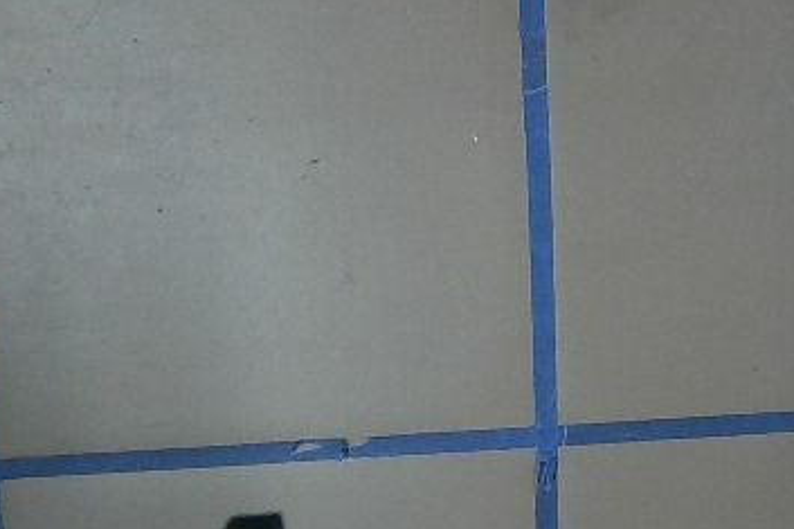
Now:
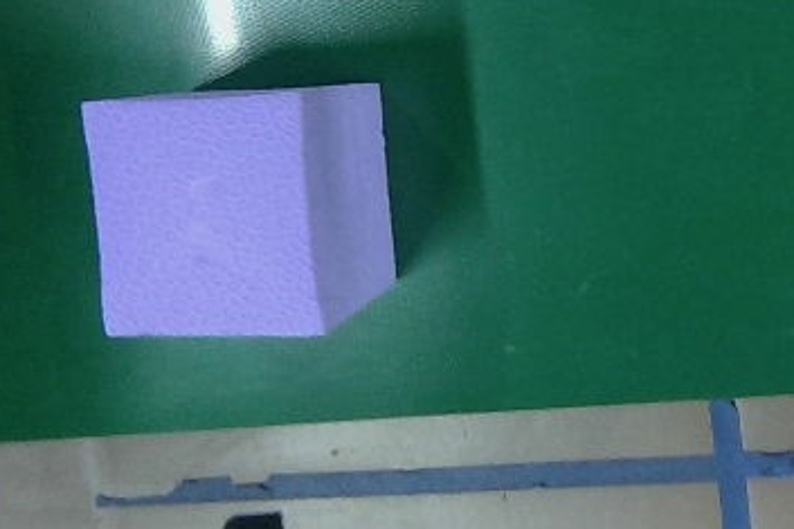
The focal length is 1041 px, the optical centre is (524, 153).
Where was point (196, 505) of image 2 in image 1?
out of view
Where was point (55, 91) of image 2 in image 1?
out of view
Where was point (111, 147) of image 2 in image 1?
out of view
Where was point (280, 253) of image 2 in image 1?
out of view
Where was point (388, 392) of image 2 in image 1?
out of view
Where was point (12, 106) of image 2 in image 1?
out of view
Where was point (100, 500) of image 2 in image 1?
out of view
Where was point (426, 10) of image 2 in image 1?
out of view
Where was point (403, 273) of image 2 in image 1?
out of view
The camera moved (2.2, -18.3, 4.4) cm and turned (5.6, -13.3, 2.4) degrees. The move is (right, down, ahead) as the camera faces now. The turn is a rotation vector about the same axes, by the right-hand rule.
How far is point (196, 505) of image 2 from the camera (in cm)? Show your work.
In image 1: out of view, so can't triangulate
Estimated depth ≈ 41.0 cm
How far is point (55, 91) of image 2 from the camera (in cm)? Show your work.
In image 1: out of view, so can't triangulate
Estimated depth ≈ 32.1 cm
